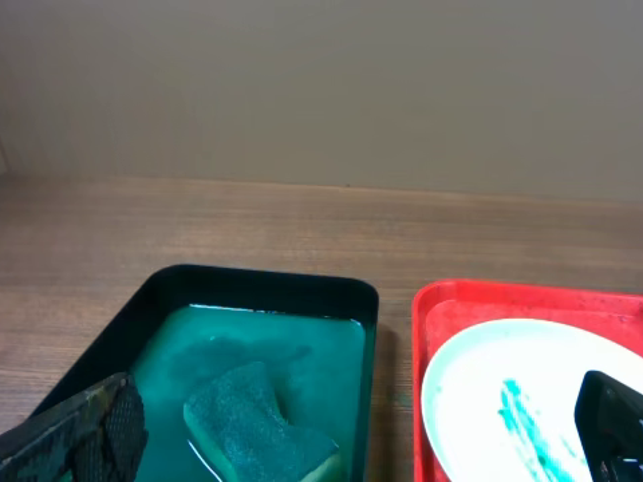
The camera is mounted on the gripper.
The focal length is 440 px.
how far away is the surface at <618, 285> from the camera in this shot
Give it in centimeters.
The depth is 41 centimeters.
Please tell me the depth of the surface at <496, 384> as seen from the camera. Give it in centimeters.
30 centimeters or so.
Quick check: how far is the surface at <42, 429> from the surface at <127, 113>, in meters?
Roughly 0.61 meters in a straight line.
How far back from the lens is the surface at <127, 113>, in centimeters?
Its depth is about 61 centimeters.
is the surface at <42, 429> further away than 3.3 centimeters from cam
yes
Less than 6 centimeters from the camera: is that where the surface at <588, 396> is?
no
